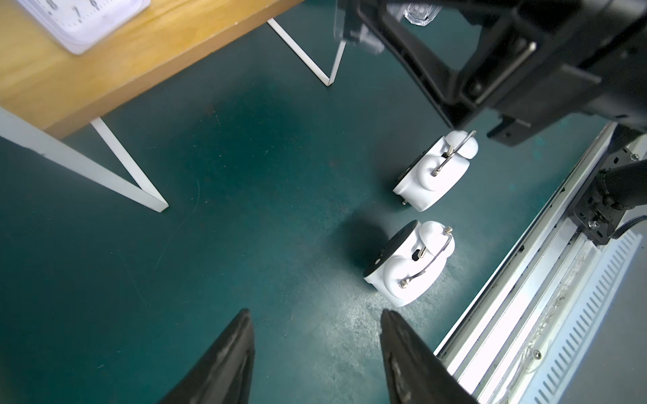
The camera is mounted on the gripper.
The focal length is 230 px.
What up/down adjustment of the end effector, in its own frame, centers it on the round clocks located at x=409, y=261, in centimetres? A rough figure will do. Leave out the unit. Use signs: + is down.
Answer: 6
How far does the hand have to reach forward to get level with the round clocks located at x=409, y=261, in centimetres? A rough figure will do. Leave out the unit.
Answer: 10
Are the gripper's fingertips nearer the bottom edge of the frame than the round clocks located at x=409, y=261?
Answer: yes
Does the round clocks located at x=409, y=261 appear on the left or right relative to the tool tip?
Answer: right
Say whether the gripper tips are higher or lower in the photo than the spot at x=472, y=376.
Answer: higher
